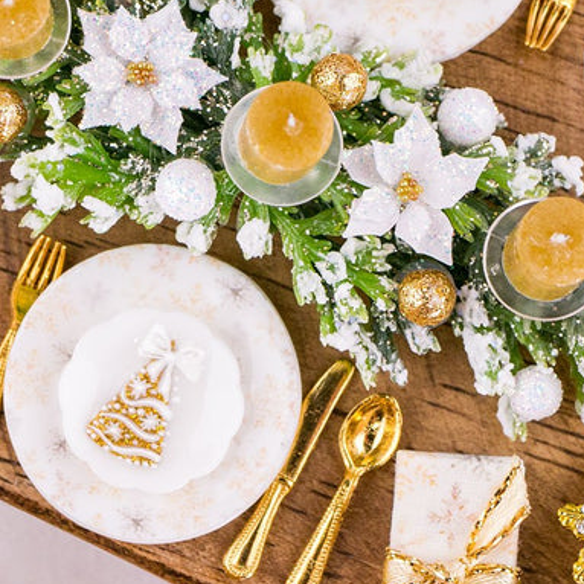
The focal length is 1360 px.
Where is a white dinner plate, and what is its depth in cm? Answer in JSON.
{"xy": [160, 292], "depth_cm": 11.6}
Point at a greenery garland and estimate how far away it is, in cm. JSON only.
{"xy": [307, 229], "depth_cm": 10.9}
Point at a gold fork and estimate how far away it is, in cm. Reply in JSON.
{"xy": [19, 305], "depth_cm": 11.7}
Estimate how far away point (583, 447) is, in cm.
11.7
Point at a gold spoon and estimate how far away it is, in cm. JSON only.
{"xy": [357, 461], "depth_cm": 11.5}
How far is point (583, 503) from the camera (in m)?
0.116
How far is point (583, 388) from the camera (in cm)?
11.4
